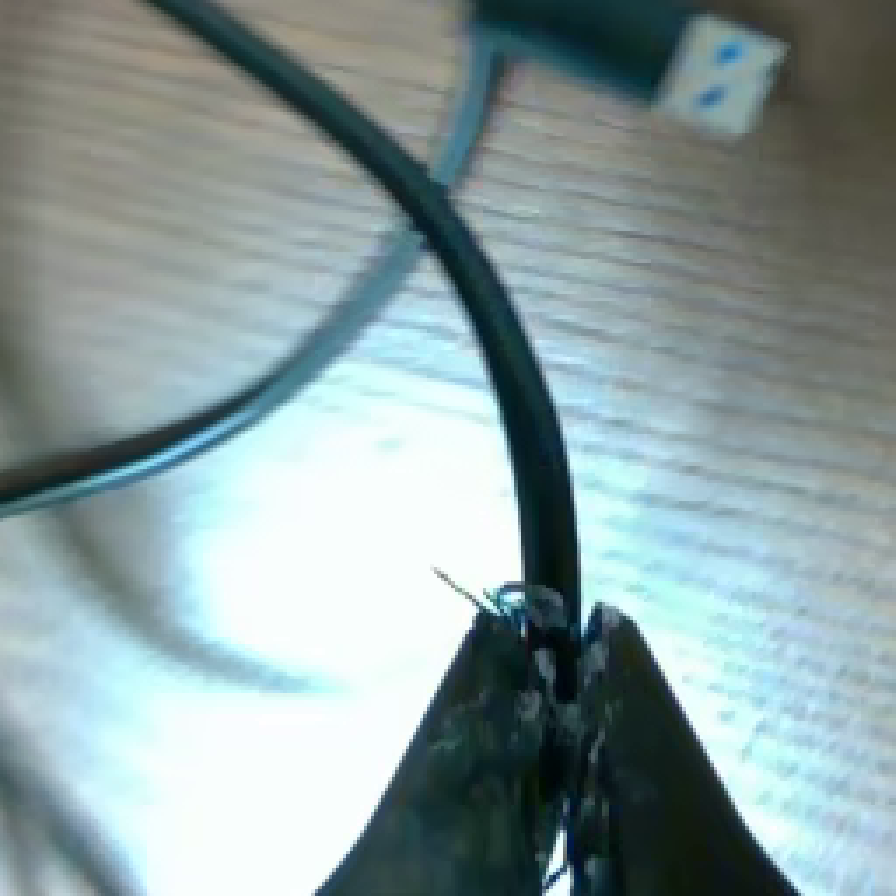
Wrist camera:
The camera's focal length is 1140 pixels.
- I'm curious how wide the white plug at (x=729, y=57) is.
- 1.4 centimetres
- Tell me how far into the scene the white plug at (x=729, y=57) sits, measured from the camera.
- 15.6 centimetres
